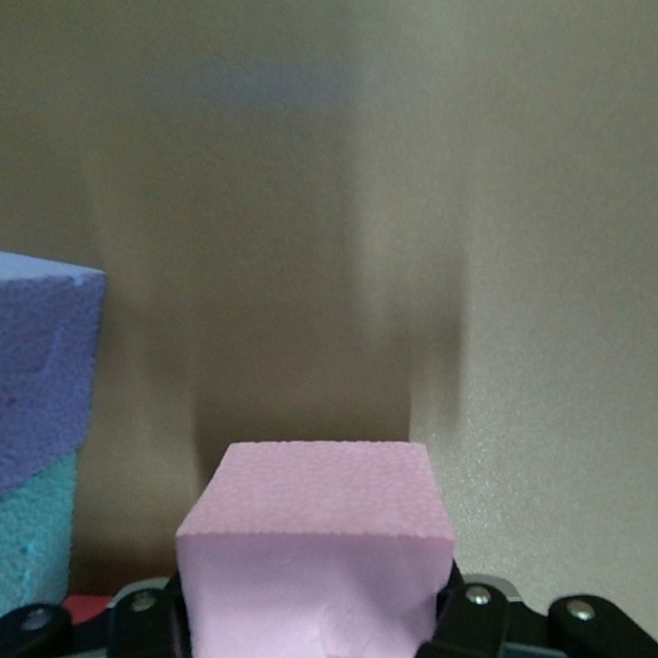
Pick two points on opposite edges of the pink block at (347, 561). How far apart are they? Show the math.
True size ≈ 5.8 cm
Endpoints: (179, 561), (451, 561)
Apparent size = 451 - 179 = 272 px
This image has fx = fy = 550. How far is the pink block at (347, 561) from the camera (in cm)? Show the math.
Depth = focal length × true size / apparent size = 550 × 5.8 / 272 = 11.7 cm
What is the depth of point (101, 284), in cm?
17.7
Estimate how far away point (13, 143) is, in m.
0.173
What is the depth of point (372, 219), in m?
0.176
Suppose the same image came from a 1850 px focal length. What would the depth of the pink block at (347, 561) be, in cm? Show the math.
Depth = focal length × true size / apparent size = 1850 × 5.8 / 272 = 39.4 cm
